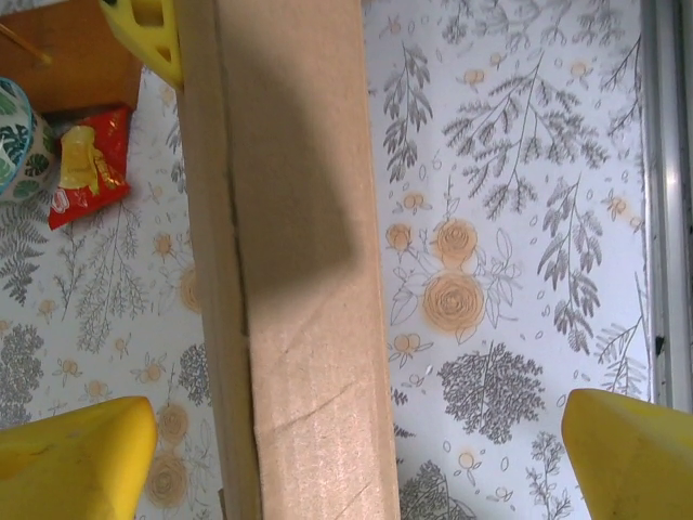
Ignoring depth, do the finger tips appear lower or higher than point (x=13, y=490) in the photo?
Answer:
In the photo, the finger tips appear higher than point (x=13, y=490).
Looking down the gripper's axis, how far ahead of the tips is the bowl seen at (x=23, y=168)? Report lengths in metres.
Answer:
About 0.277 metres along the axis.
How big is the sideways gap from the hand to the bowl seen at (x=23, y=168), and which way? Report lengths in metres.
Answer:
Just about 0.276 metres left.
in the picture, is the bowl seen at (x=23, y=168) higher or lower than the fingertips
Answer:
The bowl seen at (x=23, y=168) is higher in the picture.
